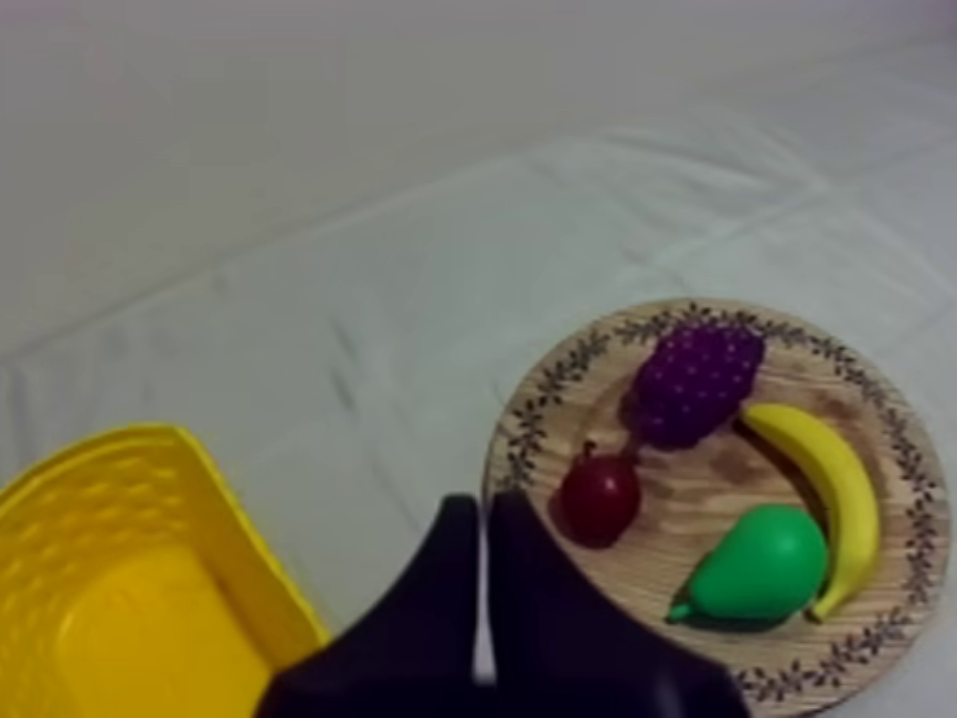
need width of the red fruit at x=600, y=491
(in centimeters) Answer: 4.9 cm.
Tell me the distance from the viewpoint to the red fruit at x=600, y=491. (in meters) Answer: 0.431 m.
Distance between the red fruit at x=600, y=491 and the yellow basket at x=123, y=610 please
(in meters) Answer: 0.318 m.
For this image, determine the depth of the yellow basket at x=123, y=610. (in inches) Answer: 17.0 in.
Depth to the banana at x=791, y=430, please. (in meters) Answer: 0.461 m.
